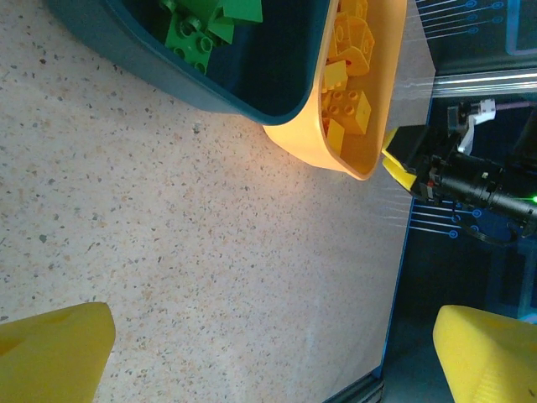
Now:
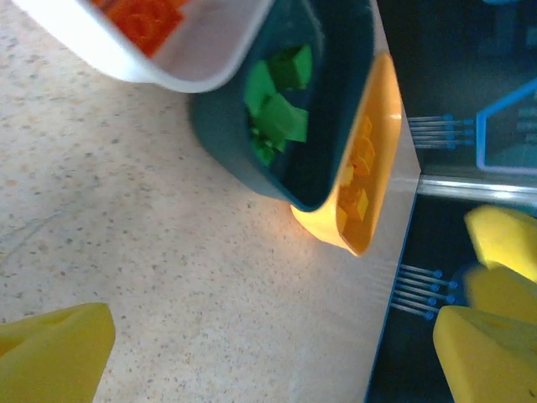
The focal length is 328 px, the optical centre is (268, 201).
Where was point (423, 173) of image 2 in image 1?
[438, 74]
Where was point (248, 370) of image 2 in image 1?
[239, 335]
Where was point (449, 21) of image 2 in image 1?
out of view
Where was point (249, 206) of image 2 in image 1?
[197, 130]
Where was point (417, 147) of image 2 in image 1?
[429, 38]
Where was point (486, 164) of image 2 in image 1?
[518, 48]
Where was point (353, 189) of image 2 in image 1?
[348, 93]
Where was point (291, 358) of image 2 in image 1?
[295, 309]
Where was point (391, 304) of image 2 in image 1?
[410, 226]
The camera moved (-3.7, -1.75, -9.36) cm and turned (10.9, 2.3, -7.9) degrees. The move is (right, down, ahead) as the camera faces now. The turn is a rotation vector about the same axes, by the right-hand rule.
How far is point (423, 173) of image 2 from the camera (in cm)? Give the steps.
Match in image 1: (438, 74)
Lens distortion: small
Corrected for the turn = (438, 74) rotated by (-10.9, -2.3, 7.9) degrees = (425, 165)
Parallax in y = 165 - 173 = -8 px, too small to triangulate
Estimated depth ≈ 94.9 cm
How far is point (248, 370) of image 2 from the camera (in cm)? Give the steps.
Match in image 1: (239, 335)
Lens distortion: small
Corrected for the turn = (239, 335) rotated by (-10.9, -2.3, 7.9) degrees = (197, 409)
Parallax in x = 197 - 248 = -51 px
Pixels from centre = 197 - 268 = -71 px
Depth = (focal length · move right - pixels from centre · move ahead) / parallax = (328 · (-3.7) - (-71) · (-9.36)) / (-51) = (-1213.6 - 664.56) / (-51) = -1878.16 / (-51) = 36.8 cm
